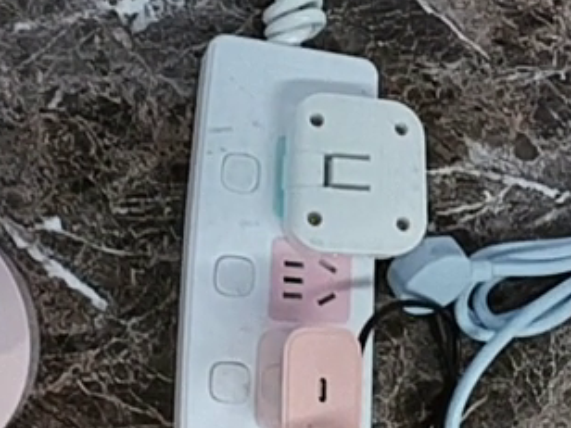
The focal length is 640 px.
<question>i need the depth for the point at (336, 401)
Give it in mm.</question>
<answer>approximately 207 millimeters</answer>
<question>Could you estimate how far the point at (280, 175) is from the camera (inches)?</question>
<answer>approximately 10.3 inches</answer>
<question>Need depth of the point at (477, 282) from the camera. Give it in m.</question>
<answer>approximately 0.299 meters</answer>
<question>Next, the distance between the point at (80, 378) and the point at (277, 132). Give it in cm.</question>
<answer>approximately 13.3 centimeters</answer>
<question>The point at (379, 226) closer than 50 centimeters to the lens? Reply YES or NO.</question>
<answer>YES</answer>
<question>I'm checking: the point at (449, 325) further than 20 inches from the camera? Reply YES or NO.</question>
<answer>NO</answer>
